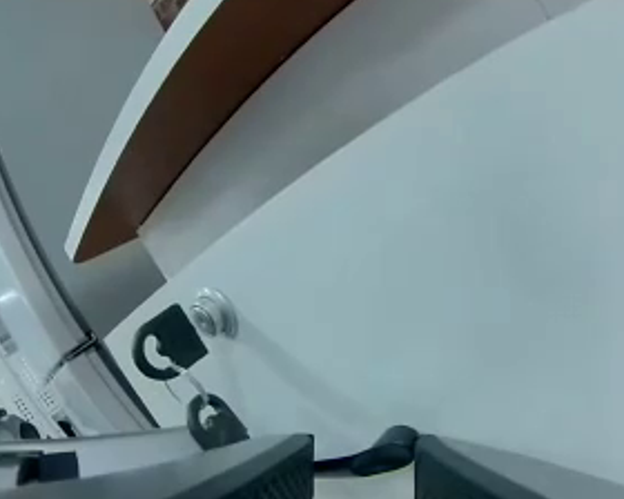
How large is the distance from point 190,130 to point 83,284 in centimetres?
42.8

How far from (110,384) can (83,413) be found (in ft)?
0.47

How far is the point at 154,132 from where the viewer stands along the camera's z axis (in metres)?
0.16

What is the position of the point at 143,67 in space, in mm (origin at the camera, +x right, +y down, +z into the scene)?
(-398, -420, 720)

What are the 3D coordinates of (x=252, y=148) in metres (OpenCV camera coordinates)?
(-0.034, -0.057, 0.188)

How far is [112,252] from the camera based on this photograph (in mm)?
532

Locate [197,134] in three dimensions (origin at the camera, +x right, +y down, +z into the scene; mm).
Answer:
(-66, -65, 189)

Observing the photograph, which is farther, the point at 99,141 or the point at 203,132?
the point at 99,141

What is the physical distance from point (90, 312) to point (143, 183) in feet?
1.22

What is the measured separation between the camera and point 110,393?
44.2cm

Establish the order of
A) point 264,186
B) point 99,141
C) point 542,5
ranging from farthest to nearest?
point 99,141 > point 264,186 > point 542,5

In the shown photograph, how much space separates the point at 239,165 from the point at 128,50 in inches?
29.98

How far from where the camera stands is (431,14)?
0.12 meters

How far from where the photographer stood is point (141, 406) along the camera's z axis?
1.526 ft

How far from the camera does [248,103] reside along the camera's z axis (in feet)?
0.58

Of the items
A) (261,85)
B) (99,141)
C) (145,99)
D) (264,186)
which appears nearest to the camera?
(145,99)

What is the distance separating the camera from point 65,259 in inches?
18.59

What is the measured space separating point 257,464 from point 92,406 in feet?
1.61

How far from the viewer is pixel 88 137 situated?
1.861ft

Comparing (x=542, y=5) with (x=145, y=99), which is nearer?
(x=542, y=5)

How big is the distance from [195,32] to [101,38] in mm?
803

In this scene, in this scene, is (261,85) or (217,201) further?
(217,201)

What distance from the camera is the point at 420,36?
124 millimetres
